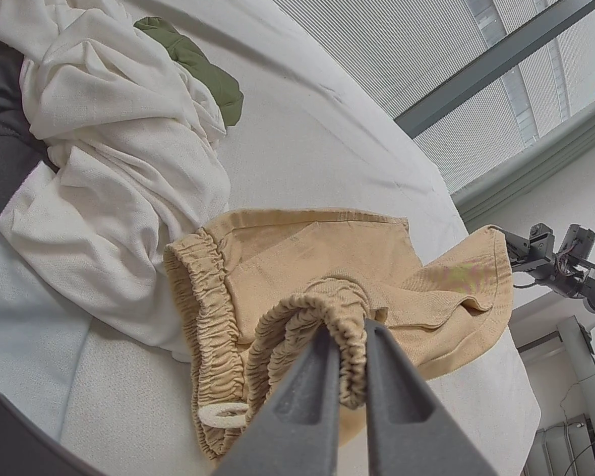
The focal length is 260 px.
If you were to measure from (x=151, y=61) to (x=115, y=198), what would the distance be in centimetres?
10.4

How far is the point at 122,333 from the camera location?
0.149 meters

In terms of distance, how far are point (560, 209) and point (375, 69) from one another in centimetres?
172.5

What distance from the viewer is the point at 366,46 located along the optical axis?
0.952 meters

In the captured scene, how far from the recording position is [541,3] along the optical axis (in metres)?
0.605

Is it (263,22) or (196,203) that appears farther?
(263,22)

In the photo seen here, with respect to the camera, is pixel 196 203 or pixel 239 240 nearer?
pixel 196 203

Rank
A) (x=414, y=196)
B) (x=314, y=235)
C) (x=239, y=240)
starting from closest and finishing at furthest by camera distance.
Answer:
(x=239, y=240)
(x=314, y=235)
(x=414, y=196)

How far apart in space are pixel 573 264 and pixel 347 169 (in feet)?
1.441

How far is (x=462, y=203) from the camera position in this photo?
5.471 ft

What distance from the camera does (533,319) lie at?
1817 mm

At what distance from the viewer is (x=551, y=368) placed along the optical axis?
5.073 ft

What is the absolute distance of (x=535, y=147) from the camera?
4.058 ft

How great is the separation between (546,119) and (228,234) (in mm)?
2026

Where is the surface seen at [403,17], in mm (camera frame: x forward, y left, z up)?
(829, -441, 967)

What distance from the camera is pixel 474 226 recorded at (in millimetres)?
1831

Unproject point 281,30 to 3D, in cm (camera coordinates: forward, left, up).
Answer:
(55.4, 6.4, 53.6)

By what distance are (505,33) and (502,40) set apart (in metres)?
0.044

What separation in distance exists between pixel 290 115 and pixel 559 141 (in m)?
1.971

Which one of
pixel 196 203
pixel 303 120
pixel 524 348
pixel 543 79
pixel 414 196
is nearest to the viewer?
pixel 196 203

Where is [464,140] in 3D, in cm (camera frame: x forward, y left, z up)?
(130.8, -101.3, 57.4)

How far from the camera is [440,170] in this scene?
1.516 meters

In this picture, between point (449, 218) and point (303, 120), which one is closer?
point (303, 120)
